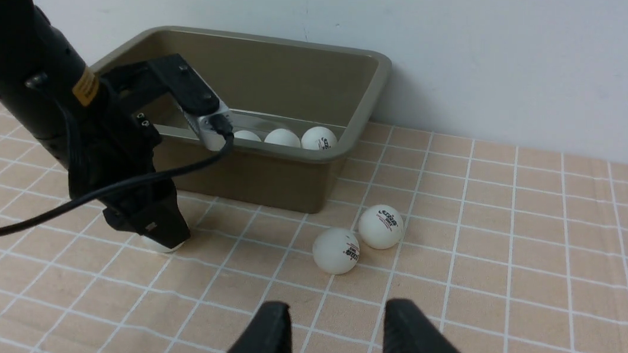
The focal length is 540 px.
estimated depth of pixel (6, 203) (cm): 55.4
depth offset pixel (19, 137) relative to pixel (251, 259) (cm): 18.0
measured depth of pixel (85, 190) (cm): 37.4
